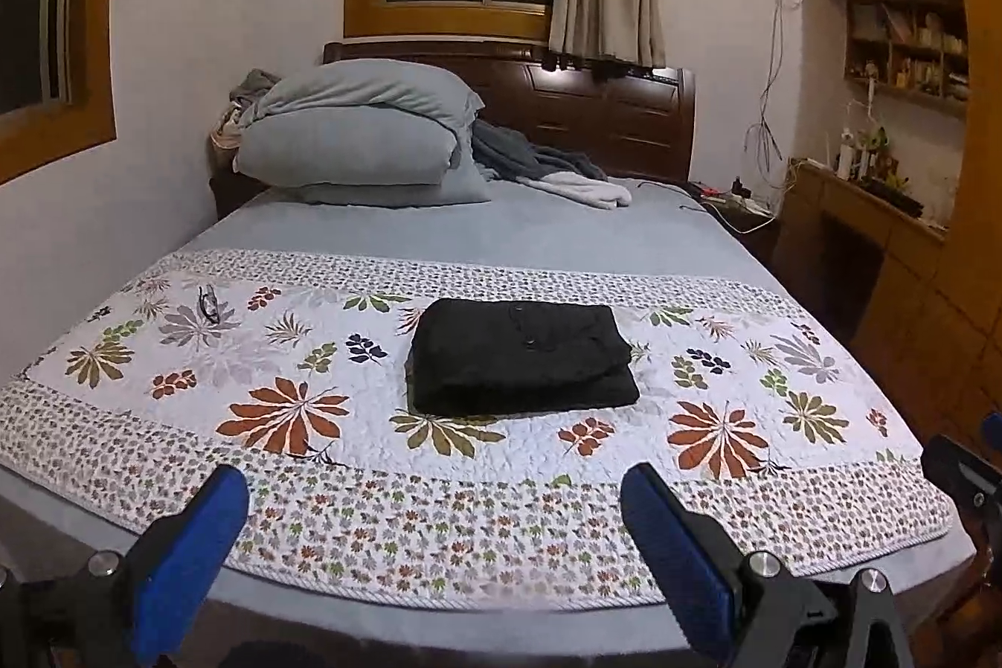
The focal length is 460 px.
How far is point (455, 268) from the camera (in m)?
1.045
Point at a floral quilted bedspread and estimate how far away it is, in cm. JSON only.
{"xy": [298, 495], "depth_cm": 47.0}
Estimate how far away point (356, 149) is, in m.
1.275
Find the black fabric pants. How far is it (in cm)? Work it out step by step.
Position in the image: (523, 358)
Endpoints: (409, 358), (631, 358)
Size in the image = 631 − 409 = 222 px
Real size ≈ 33.4 cm
Distance = focal length × real size / size in the image = 460 × 33.4 / 222 = 69.2 cm
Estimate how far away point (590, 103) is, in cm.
185.7
